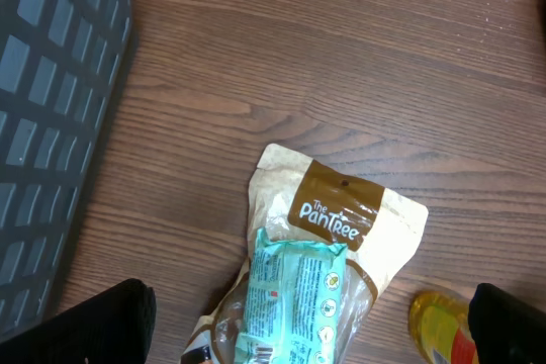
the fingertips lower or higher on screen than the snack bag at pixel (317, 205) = Lower.
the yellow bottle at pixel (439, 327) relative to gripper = Right 10.3 cm, down 14.0 cm and forward 10.8 cm.
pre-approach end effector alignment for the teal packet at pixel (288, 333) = Left 1.3 cm and down 13.7 cm.
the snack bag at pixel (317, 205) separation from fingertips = 17.6 cm.
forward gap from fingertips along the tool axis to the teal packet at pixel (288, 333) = 10.0 cm.
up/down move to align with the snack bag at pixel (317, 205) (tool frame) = Down 6.4 cm.
